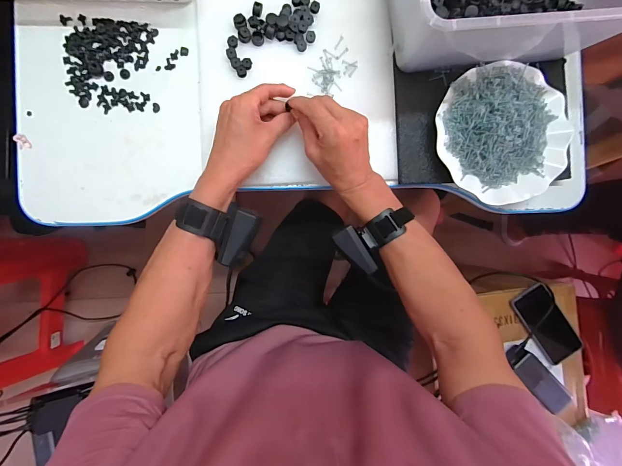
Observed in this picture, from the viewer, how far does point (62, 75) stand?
431mm

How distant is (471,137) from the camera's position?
0.430 meters

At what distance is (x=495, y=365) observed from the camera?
0.333 meters

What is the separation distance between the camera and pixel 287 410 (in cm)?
31.8

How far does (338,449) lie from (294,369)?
0.468 ft

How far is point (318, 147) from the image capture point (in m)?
0.387

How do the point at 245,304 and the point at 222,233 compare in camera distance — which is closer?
the point at 222,233

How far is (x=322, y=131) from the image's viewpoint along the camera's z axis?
36.6 centimetres

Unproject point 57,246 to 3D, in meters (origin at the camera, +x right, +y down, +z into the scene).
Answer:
(-0.776, 0.041, 1.003)

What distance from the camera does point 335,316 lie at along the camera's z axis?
22.65 inches

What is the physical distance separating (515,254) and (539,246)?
0.255 ft

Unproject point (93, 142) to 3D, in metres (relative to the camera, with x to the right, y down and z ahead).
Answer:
(-0.290, -0.121, 0.436)

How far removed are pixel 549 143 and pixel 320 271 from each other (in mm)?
420

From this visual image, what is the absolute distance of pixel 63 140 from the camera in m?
0.434

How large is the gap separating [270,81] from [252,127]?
106 millimetres

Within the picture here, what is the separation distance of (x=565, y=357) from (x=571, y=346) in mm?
28

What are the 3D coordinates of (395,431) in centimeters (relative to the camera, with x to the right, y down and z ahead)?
(7.5, 17.6, 28.9)

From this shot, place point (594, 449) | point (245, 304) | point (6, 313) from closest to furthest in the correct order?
point (245, 304) → point (594, 449) → point (6, 313)

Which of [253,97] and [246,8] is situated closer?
[253,97]

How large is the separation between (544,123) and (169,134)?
0.506 metres

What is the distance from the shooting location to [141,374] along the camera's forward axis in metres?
0.320

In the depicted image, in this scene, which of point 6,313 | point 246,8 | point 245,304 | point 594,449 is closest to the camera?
point 246,8
